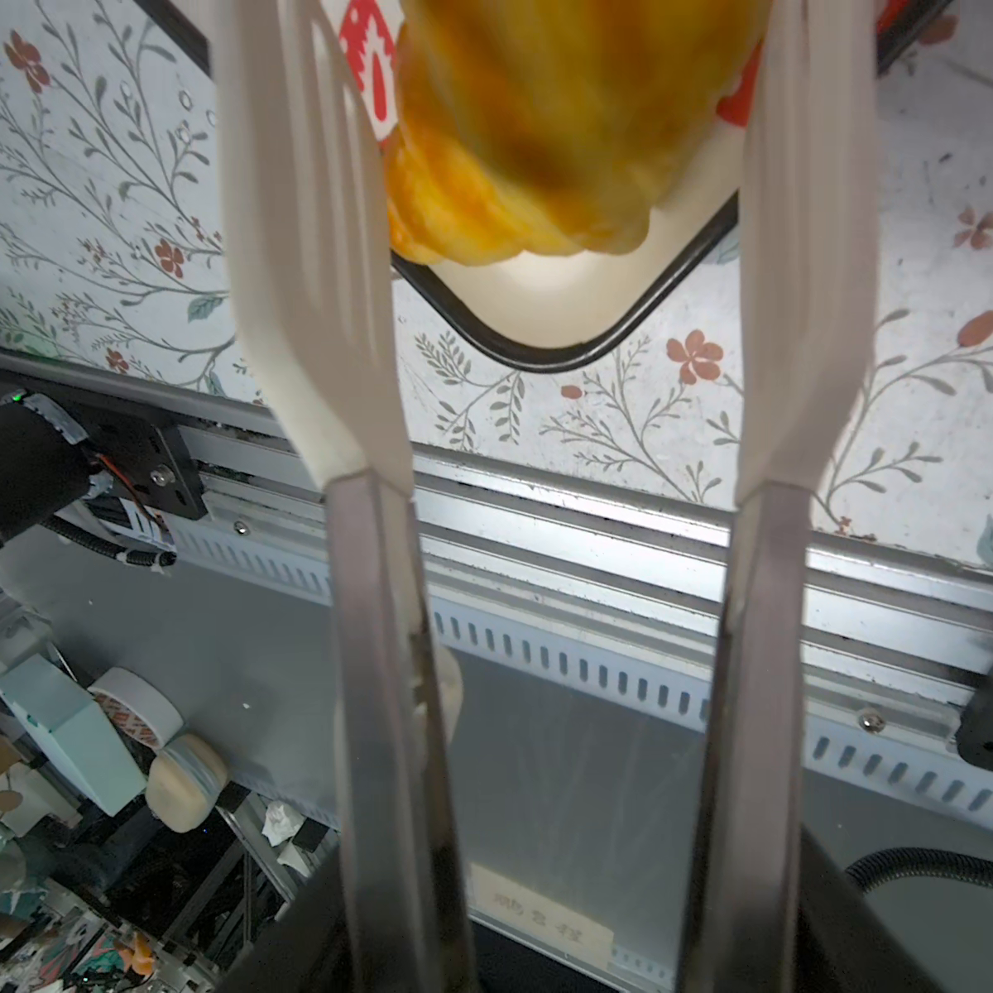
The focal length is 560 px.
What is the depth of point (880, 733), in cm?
24.4
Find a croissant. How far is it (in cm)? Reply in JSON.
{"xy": [555, 98], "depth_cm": 11.4}
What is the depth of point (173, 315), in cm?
26.8
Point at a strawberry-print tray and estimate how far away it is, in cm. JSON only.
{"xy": [544, 315], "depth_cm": 18.5}
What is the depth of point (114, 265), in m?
0.26
